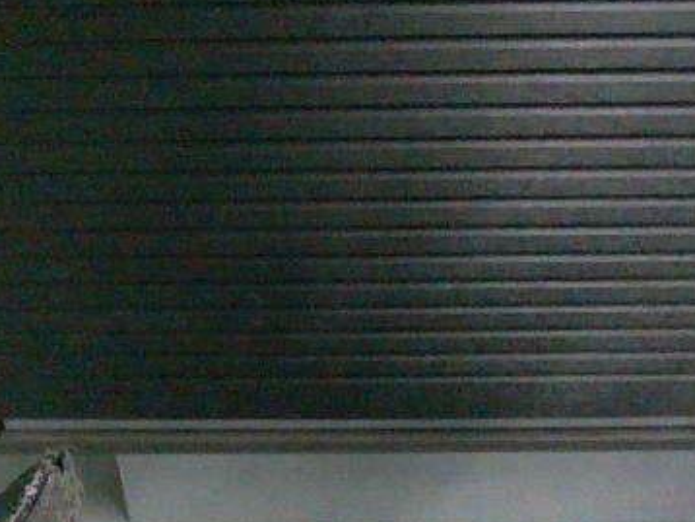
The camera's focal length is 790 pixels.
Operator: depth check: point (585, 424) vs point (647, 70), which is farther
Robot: Between point (585, 424) and point (647, 70), the greater distance from the camera belongs to point (585, 424).
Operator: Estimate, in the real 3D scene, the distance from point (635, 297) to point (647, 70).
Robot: The straight-line distance between point (635, 297) and point (647, 70) is 6.8 inches.
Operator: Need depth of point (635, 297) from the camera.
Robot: The distance from the camera to point (635, 297) is 23.0 inches.
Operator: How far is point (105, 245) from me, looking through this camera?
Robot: Point (105, 245) appears at a camera distance of 21.9 inches.
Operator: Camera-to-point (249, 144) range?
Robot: Measured from the camera, point (249, 144) is 20.6 inches away.
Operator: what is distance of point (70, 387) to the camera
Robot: In this image, the depth of point (70, 387) is roughly 24.5 inches.
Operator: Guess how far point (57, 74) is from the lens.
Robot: The estimated depth of point (57, 74) from the camera is 19.6 inches.
